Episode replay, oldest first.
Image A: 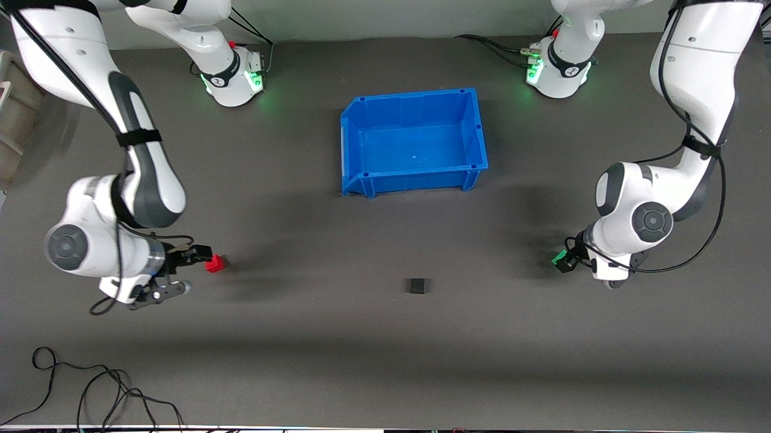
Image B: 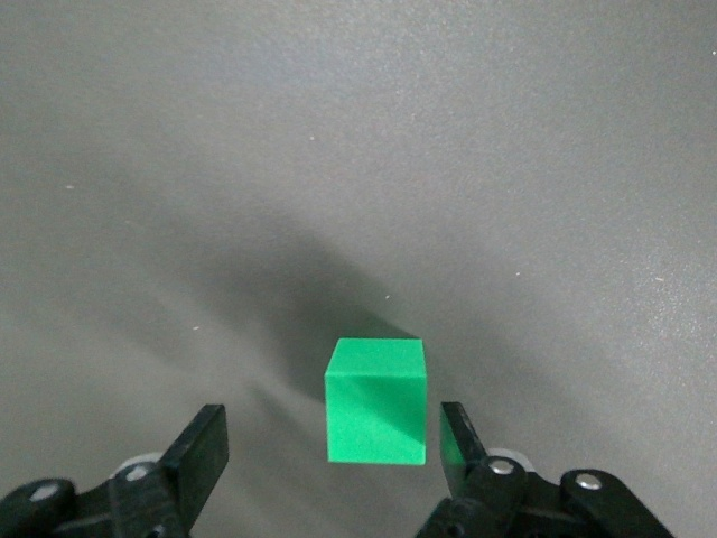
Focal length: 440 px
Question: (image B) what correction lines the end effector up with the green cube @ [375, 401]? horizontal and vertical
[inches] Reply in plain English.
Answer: 0.6 inches right and 0.8 inches up should do it.

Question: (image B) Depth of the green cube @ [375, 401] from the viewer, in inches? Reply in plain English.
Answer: It's about 5.8 inches away.

